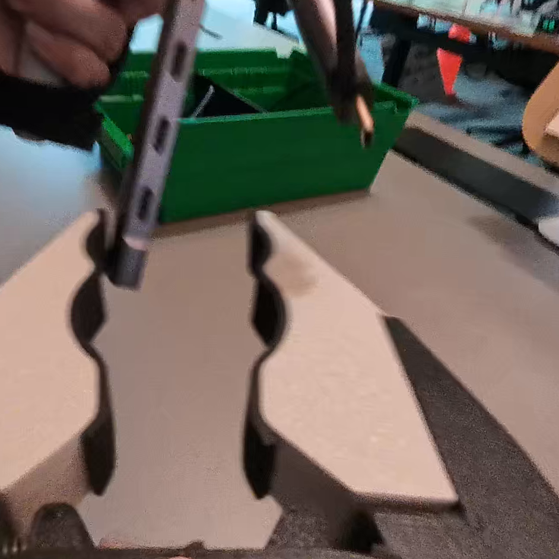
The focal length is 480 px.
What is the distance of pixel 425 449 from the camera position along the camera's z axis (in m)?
0.075

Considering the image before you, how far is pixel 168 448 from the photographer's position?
26.1 centimetres

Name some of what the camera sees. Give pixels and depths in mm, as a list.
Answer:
- grey hub [167,81]: 110 mm

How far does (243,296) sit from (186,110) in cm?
30.6

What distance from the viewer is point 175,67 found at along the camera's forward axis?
0.112 m

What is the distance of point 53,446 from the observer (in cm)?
6.3

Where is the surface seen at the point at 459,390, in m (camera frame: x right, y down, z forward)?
(0.027, 0.017, 0.086)

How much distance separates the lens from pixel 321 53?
4.09 inches

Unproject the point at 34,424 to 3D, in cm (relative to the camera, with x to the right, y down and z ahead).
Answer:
(-3.7, 2.2, 6.6)

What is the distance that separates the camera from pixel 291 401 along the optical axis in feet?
0.256

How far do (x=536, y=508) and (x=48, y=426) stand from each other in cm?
6.6

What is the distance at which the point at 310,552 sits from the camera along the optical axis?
5.7cm

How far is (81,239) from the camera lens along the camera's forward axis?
107mm
